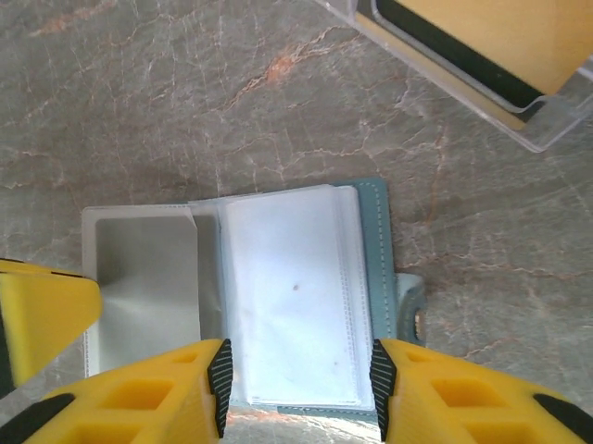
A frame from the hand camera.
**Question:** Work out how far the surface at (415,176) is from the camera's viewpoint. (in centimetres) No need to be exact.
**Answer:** 15 centimetres.

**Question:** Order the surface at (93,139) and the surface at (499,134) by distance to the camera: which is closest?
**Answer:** The surface at (499,134).

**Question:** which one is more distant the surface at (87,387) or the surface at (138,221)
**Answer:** The surface at (138,221).

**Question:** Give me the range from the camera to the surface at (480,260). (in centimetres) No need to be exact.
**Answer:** 15 centimetres.

